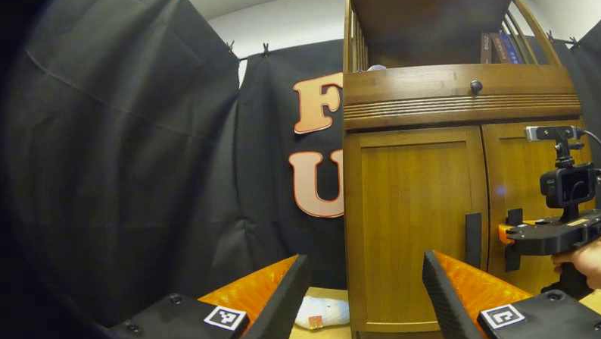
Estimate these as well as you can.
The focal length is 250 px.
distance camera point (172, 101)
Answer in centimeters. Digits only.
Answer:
79.7
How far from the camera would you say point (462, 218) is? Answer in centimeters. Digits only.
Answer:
37.8
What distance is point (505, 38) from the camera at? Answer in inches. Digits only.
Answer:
19.0
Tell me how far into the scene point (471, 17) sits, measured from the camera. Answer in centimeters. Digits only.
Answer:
55.6
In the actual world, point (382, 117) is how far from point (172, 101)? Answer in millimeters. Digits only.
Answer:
761
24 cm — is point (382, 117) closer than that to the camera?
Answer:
no
